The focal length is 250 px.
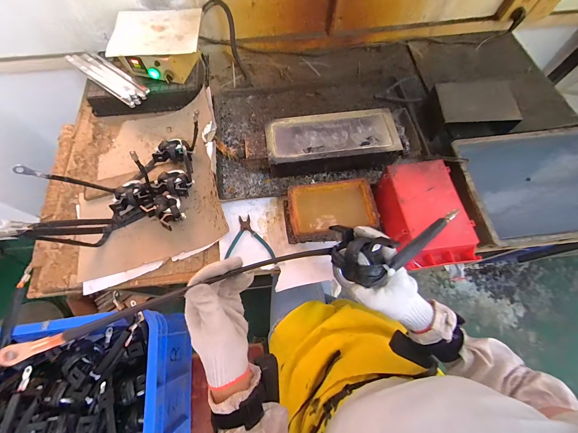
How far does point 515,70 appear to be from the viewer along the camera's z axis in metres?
0.86

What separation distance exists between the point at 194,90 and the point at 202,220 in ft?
1.42

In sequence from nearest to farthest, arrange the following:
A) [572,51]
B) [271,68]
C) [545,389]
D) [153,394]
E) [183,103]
[545,389] → [153,394] → [183,103] → [271,68] → [572,51]

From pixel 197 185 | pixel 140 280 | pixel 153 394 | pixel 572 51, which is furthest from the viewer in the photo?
pixel 572 51

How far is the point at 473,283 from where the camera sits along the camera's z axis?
4.701ft

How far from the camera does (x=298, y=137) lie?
25.86 inches

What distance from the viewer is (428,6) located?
0.88m

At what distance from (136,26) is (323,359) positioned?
1.04 meters

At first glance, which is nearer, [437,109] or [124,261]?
[124,261]

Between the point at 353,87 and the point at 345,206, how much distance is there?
0.48 m

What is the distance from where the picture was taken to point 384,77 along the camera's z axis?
0.86m

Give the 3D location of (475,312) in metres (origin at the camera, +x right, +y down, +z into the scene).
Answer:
(0.996, 0.511, 1.334)

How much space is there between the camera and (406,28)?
3.093 feet

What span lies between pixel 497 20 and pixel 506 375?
4.018 feet

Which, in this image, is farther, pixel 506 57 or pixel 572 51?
pixel 572 51

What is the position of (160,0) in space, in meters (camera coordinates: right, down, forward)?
(-0.400, -0.675, 0.780)

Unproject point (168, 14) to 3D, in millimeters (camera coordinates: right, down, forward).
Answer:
(-368, -618, 763)

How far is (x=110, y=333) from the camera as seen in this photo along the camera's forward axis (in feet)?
1.96

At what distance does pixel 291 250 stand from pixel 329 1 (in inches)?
33.19

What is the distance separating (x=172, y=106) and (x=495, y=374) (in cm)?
99.4

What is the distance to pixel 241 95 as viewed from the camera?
83.1cm

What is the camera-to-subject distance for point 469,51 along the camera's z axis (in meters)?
1.01
